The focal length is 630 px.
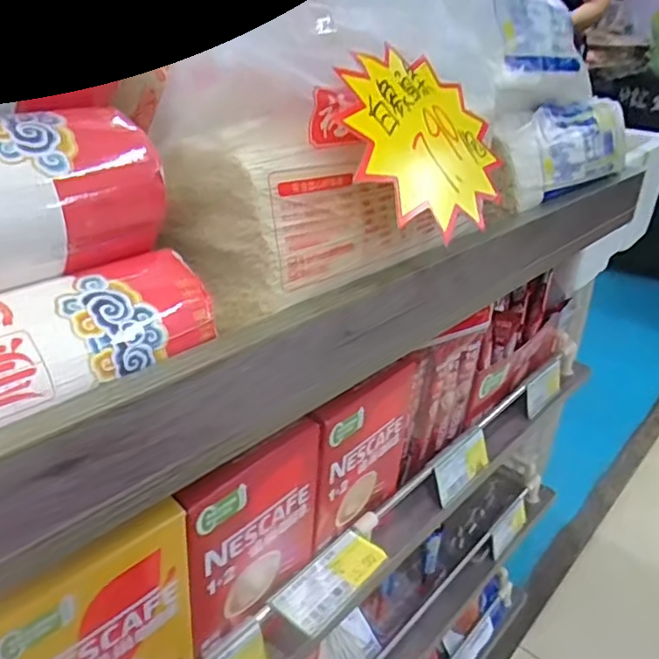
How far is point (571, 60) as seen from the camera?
600 mm

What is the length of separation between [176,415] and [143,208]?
9.0 cm

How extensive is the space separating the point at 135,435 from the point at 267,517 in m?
0.148

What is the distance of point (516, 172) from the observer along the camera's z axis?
49.2 centimetres

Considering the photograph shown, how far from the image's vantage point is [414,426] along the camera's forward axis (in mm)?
530

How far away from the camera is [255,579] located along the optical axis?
1.239 ft

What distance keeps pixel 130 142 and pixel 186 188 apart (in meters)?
0.040

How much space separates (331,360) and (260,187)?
3.93 inches

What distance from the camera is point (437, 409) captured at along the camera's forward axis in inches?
21.24

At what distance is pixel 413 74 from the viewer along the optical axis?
1.217ft

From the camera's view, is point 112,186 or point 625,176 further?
point 625,176

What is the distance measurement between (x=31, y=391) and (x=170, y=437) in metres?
0.057

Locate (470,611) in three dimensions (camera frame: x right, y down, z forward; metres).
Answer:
(0.198, 0.396, 0.878)

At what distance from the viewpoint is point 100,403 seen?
22.8 cm

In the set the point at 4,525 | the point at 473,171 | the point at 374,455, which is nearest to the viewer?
the point at 4,525

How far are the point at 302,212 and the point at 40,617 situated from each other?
0.687ft

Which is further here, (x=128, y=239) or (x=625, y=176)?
(x=625, y=176)

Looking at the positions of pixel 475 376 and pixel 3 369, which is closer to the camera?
pixel 3 369

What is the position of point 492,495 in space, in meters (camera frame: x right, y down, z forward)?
(0.223, 0.228, 0.855)

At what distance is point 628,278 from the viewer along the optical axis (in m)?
2.413

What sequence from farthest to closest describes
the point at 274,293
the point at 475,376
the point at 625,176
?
the point at 625,176, the point at 475,376, the point at 274,293

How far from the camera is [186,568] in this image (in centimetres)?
32.1

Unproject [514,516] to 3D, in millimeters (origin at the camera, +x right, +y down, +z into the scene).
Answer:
(234, 236, 792)
